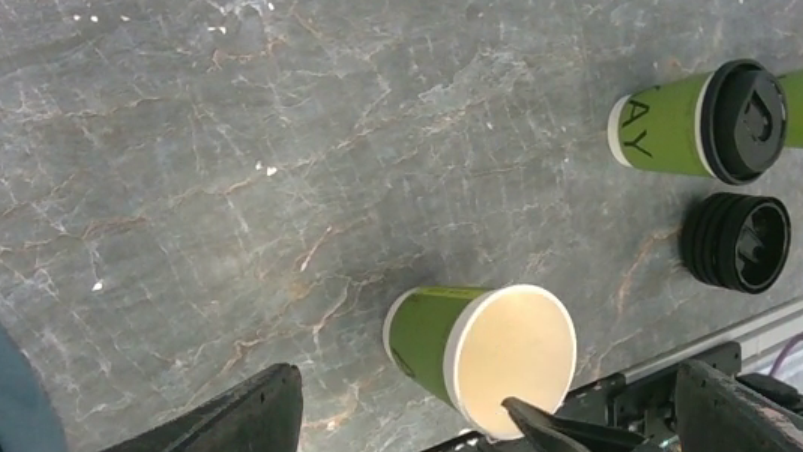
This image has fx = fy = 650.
Prompt: With image rows numbered from the top starting at zero, is the row number of the black lid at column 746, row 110 smaller than that of the lidless green cup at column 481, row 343?
Response: yes

Prompt: Starting at the lidless green cup and applying the offset to the black lid twice, on which side of the black lid do you land, right or left?
Response: right

Prompt: Would light from a torch held at the lidless green cup have to travel left or right across the picture to reach the black lid?
Response: right

